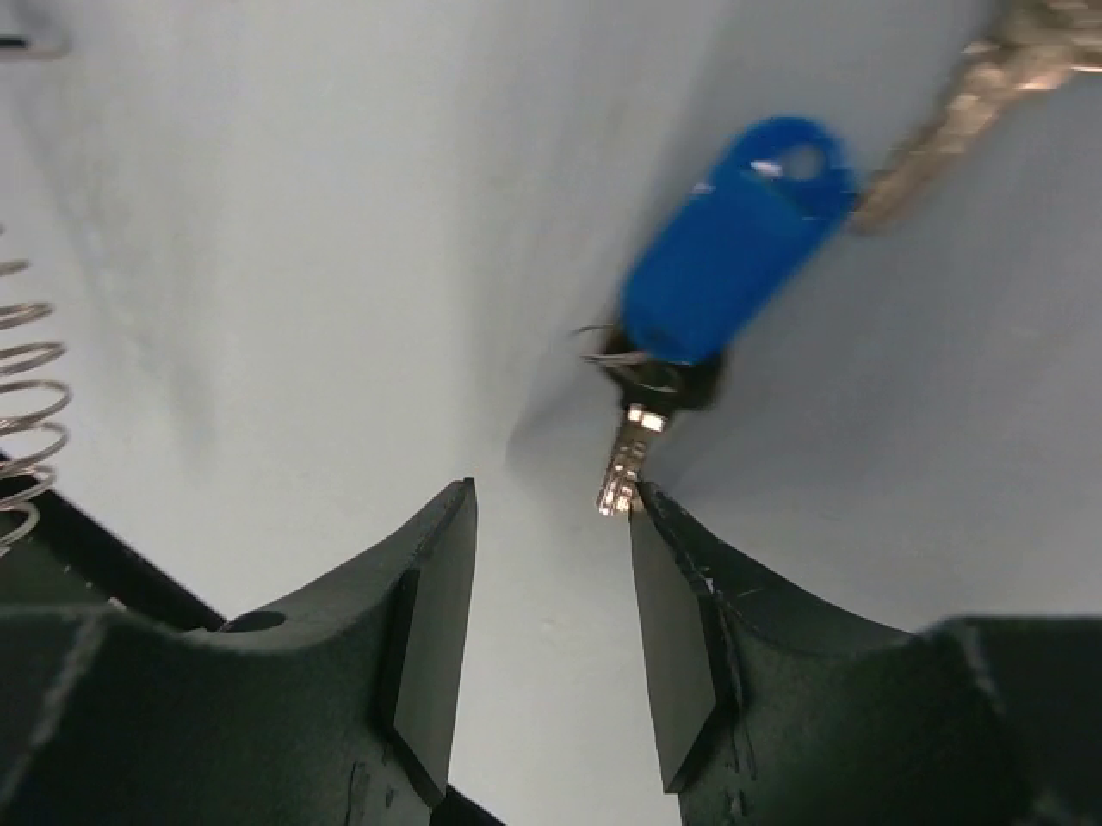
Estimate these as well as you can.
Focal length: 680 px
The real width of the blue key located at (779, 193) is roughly 0.02 meters.
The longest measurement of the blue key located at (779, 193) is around 0.05 meters.
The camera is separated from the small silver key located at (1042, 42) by 0.09 meters.
